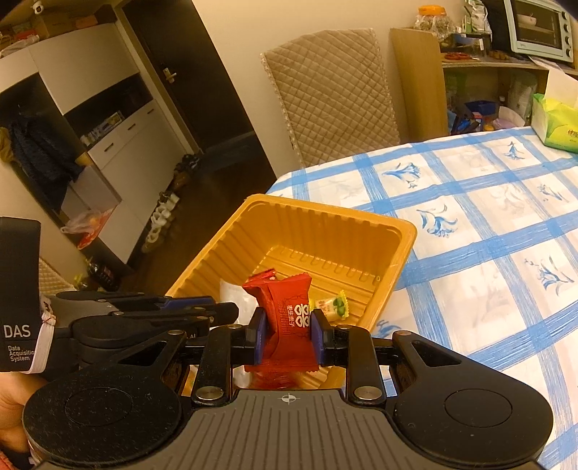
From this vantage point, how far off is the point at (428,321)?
about 0.23 metres
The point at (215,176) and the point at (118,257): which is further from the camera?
the point at (215,176)
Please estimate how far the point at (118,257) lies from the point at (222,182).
about 1.08 metres
